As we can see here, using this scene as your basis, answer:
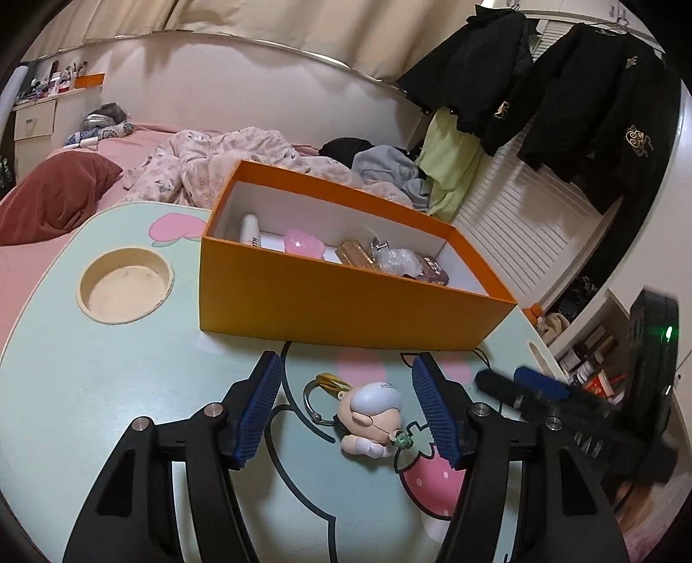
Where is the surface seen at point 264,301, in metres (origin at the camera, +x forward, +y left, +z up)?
(0.140, 0.044, -0.006)

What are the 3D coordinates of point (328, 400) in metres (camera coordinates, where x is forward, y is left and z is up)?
(0.149, 0.010, -0.066)

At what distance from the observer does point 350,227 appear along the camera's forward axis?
0.854 ft

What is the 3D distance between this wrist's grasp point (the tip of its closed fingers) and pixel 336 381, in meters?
0.033

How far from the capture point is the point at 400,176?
1187 mm

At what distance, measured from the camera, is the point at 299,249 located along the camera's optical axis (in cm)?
23.2

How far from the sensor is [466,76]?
2.285 feet

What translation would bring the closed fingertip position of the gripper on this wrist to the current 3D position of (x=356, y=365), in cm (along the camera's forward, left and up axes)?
(4.6, -0.8, -1.6)

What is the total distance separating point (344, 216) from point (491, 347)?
211mm

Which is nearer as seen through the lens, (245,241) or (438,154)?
(245,241)

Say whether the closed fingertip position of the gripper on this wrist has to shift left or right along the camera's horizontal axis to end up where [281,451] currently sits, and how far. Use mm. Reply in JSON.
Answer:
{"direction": "left", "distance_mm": 32}

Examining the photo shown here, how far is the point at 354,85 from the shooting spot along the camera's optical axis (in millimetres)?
1103

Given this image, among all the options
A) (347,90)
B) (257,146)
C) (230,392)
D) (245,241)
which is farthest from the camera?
(347,90)

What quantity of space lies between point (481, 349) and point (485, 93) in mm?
893

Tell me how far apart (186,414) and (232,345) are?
5.4 centimetres

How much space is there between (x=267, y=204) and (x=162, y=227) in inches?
4.09

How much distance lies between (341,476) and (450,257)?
250mm

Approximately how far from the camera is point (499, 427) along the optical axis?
2.49 inches

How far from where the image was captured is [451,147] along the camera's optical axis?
933mm

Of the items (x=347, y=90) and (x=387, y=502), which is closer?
(x=387, y=502)

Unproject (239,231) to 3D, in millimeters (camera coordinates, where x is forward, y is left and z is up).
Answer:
(211, 90, 50)

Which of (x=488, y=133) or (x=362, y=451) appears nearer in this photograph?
(x=362, y=451)

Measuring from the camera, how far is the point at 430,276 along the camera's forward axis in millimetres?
271

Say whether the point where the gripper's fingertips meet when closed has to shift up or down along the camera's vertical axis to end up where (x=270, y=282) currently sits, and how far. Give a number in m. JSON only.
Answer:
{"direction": "up", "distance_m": 0.038}

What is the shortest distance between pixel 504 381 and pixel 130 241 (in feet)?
0.999

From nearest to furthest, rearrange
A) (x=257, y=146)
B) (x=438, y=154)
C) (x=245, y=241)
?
(x=245, y=241), (x=257, y=146), (x=438, y=154)

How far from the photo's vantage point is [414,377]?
4.63 inches
